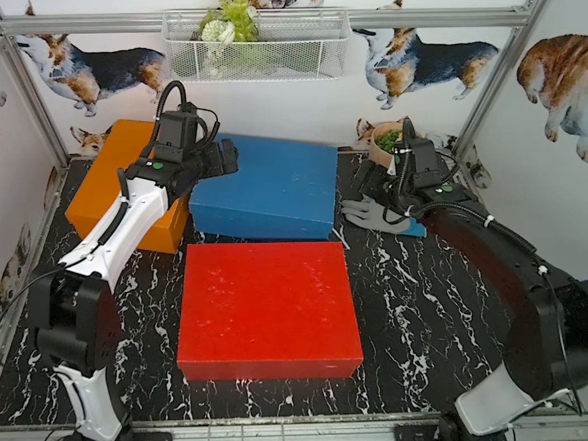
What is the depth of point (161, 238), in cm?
96.0
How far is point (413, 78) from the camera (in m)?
1.102
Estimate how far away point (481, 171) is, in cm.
119.5
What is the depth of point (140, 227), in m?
0.577
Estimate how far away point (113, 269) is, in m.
0.520
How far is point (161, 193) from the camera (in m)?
0.609
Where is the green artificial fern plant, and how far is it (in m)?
(233, 21), 0.840 m
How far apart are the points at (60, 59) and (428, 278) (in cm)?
103.0
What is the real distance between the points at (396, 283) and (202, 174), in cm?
53.1
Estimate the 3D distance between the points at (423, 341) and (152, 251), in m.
0.644
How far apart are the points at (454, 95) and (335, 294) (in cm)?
68.3
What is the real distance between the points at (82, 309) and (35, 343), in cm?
9.2
